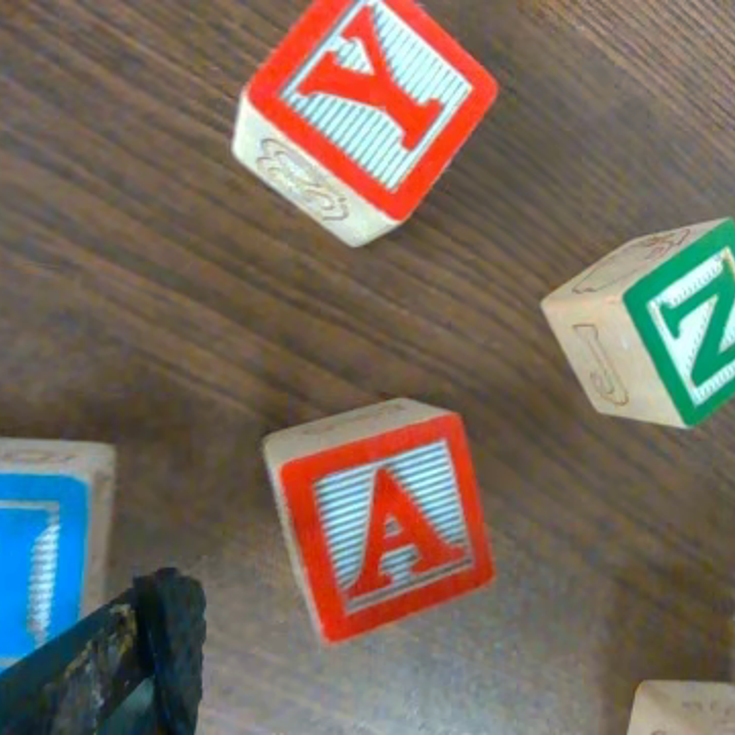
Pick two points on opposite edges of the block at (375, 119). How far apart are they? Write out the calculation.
True span ≈ 3.0 cm
Edge pixels: (281, 46), (442, 172)
Apparent span = √((442 − 281)² + (172 − 46)²) = 204 px
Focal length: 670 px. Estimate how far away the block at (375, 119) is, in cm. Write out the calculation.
Distance from the camera = focal length × true span / apparent span = 670 × 3.0 / 204 = 9.9 cm
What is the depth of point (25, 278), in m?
0.114
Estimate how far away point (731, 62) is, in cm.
16.6
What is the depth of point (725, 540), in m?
0.170
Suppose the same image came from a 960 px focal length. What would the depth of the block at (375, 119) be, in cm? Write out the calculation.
Distance from the camera = focal length × true span / apparent span = 960 × 3.0 / 204 = 14.1 cm
